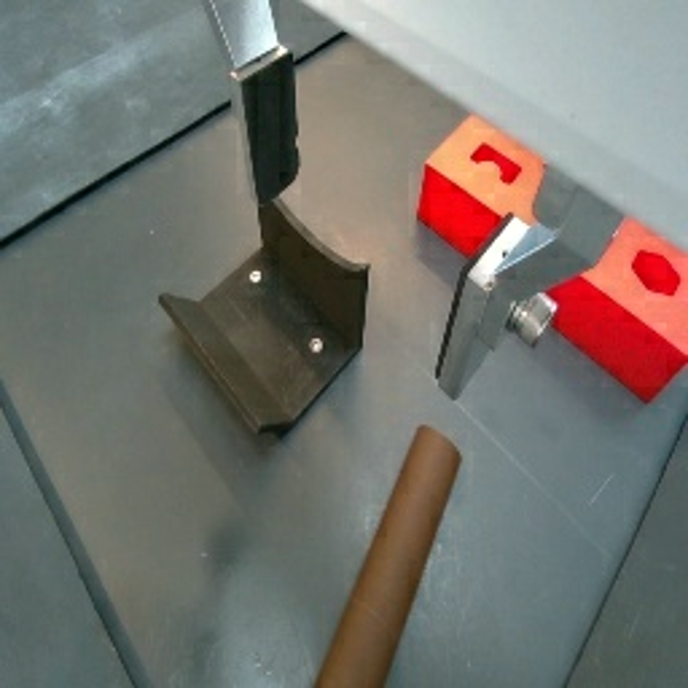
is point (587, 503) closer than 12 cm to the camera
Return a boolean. false
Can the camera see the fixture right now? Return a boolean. true
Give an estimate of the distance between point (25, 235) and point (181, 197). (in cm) 14.7 cm
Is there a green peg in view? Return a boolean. false
